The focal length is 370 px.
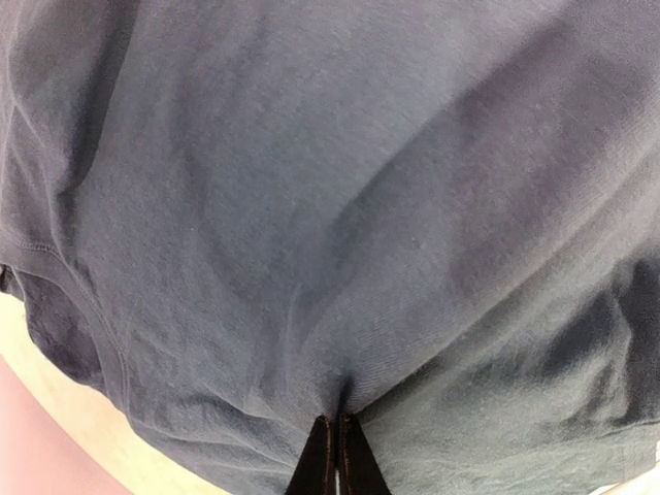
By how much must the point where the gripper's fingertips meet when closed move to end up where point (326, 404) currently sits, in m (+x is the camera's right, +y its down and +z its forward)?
(-0.003, 0.001, 0.019)

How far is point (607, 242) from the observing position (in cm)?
8.6

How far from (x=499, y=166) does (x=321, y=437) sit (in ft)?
0.27

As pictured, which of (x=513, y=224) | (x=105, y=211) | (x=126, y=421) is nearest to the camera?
(x=513, y=224)

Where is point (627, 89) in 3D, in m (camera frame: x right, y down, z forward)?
(0.075, -0.040, 0.065)

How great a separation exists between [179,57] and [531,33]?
0.11m

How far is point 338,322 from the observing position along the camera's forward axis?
0.11m

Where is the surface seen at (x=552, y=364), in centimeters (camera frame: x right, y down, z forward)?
(7.4, 3.9, 10.3)

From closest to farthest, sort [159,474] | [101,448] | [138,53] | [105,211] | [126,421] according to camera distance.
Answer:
[138,53] → [105,211] → [126,421] → [159,474] → [101,448]

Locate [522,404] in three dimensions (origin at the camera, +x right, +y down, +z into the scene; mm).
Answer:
(65, 53, 105)

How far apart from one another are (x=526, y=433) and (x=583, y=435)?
0.087 ft

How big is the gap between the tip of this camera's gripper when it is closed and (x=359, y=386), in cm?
1.8

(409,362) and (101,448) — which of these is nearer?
(409,362)

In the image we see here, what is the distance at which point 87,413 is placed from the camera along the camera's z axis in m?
0.26

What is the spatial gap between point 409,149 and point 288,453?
0.14 meters

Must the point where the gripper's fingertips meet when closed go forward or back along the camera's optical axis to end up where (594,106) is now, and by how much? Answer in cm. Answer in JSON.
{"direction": "back", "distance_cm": 2.3}

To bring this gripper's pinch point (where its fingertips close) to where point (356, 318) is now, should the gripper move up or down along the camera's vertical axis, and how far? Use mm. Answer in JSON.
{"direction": "up", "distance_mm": 30}

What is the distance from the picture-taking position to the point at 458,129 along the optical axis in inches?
3.53

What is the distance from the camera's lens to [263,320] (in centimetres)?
13.3

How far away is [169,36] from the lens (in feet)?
0.34

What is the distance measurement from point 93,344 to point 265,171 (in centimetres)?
16.4

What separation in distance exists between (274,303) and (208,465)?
0.12 meters

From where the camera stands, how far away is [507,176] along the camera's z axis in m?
0.09

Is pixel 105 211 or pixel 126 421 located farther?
pixel 126 421

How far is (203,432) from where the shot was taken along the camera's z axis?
0.17 m

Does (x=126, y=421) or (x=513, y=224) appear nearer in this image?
(x=513, y=224)

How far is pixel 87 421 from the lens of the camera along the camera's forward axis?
265 millimetres
